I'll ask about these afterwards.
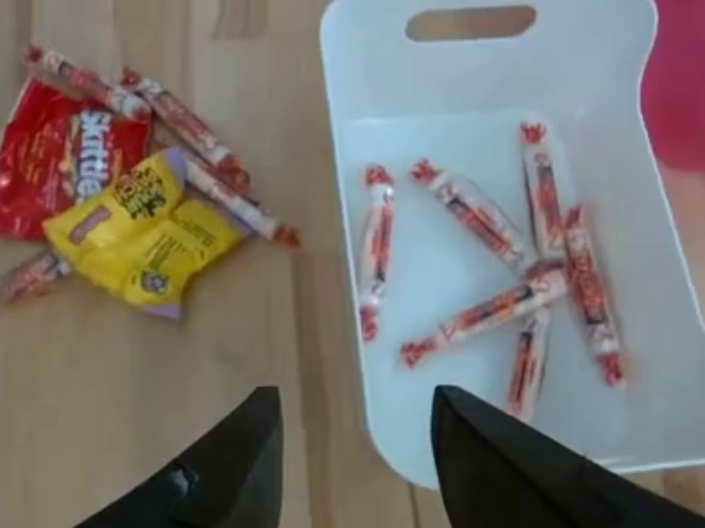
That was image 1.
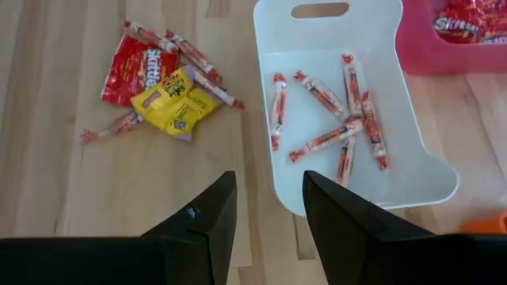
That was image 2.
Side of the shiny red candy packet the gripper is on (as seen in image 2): right
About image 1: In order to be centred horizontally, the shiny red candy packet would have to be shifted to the right.
